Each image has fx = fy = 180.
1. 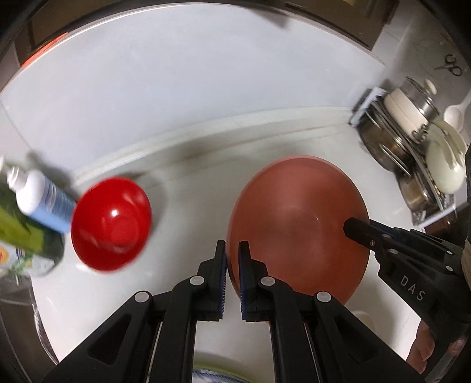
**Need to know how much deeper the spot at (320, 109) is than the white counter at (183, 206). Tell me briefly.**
The spot at (320, 109) sits 96 mm further back.

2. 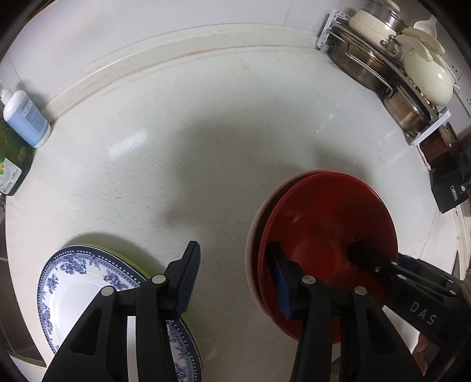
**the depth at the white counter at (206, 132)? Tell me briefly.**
About 205 mm from the camera.

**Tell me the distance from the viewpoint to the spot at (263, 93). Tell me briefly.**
I'd say 241 mm.

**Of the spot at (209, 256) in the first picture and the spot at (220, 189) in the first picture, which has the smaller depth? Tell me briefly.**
Looks like the spot at (209, 256) in the first picture.

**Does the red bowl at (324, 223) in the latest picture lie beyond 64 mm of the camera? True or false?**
true

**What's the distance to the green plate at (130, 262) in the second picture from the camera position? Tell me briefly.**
About 133 mm.

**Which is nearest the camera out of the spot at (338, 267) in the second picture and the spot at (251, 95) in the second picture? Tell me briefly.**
The spot at (338, 267) in the second picture, I think.

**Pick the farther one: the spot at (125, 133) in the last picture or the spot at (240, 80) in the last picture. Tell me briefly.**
The spot at (240, 80) in the last picture is the more distant one.

